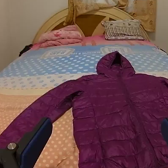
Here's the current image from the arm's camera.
Is the headboard near [49, 25] or is the spot at [22, 113] the farther one from the camera?
a. the headboard near [49, 25]
b. the spot at [22, 113]
a
Give me the range from the camera to the spot at [156, 166].
a. 468 mm
b. 254 mm
b
How much more distant from the viewpoint is the spot at [136, 58] than the spot at [138, 128]?
a. 637 mm
b. 316 mm
c. 1284 mm
a
What distance is the spot at [77, 29] from the camera at?
a. 1842 mm
b. 3779 mm
a
Can you tell how far the spot at [18, 96] is from the camera?
a. 649 mm
b. 962 mm
a
Give me the direct distance from the headboard near [49, 25] to the spot at [156, 166].
a. 2172 mm
b. 3355 mm
a
Tell me the distance from the viewpoint to the spot at [54, 83].
a. 740 mm
b. 390 mm
a
